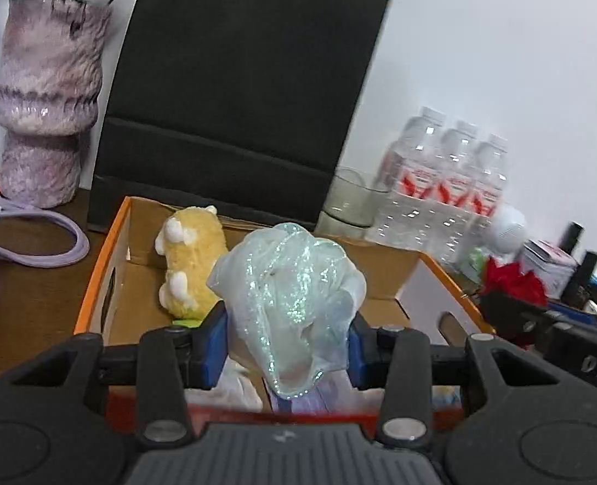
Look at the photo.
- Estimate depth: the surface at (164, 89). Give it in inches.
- 14.8 inches
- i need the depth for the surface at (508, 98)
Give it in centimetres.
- 55.9 centimetres
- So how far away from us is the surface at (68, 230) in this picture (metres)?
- 0.397 metres
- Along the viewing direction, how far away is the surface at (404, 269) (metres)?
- 0.468 metres
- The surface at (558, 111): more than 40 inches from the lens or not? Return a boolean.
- false
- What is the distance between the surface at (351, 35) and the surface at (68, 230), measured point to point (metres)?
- 0.367 metres
